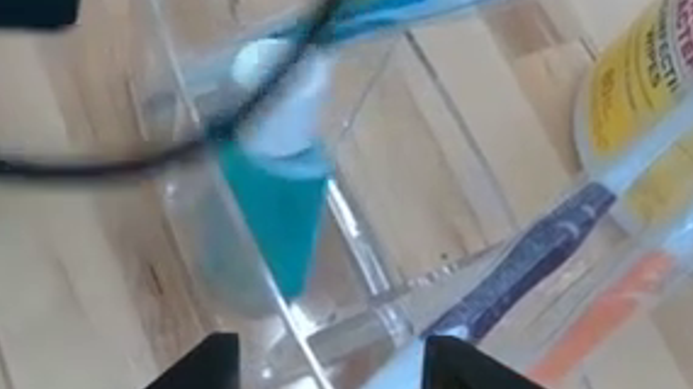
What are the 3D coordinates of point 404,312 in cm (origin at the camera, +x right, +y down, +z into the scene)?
(1.9, 4.1, 27.6)

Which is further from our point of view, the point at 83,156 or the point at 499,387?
the point at 83,156

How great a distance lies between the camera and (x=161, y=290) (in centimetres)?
25.6

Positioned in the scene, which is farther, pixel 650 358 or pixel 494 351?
pixel 650 358

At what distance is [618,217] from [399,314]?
0.333 ft

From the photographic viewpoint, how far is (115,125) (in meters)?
0.274

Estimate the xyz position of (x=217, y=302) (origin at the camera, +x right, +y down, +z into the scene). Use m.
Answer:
(-0.043, 0.036, 0.260)

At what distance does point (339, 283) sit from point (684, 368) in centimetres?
13.1

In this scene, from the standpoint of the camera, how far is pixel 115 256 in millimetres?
256

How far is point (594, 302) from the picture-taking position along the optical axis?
0.184 m

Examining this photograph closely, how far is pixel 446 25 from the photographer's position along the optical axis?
0.331 meters

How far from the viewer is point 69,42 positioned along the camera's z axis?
0.924ft

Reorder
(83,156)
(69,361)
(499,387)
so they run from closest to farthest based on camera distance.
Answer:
(499,387) → (69,361) → (83,156)

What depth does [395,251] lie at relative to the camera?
0.935ft

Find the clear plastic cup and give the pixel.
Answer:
(295, 312)

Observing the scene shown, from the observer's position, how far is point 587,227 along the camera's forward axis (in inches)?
7.65

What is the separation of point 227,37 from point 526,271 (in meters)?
0.155

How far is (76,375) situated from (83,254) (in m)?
0.040
